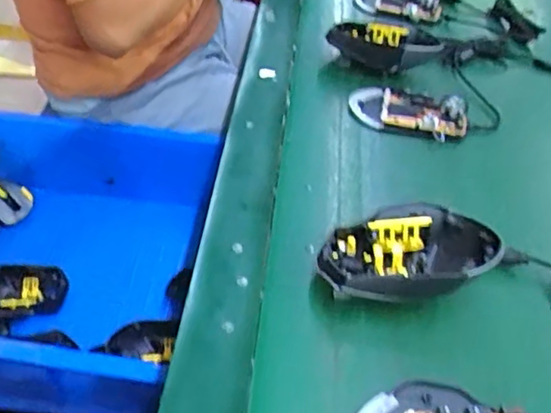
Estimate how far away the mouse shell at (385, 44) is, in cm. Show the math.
Endpoints: (325, 37), (443, 52)
Actual size ≈ 12.9 cm
Size in pixels = √((443 - 325)² + (52 - 37)²) = 119 px
Focal length ≈ 580 px
Distance = focal length × actual size / size in pixels = 580 × 12.9 / 119 = 62.9 cm
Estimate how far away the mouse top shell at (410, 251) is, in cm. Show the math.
Endpoints: (316, 265), (501, 240)
Actual size ≈ 13.1 cm
Size in pixels = √((501 - 316)² + (265 - 240)²) = 187 px
Distance = focal length × actual size / size in pixels = 580 × 13.1 / 187 = 40.6 cm
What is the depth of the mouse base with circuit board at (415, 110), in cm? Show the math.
Endpoints: (348, 107), (468, 121)
Actual size ≈ 11.5 cm
Size in pixels = √((468 - 348)² + (121 - 107)²) = 121 px
Distance = focal length × actual size / size in pixels = 580 × 11.5 / 121 = 55.1 cm
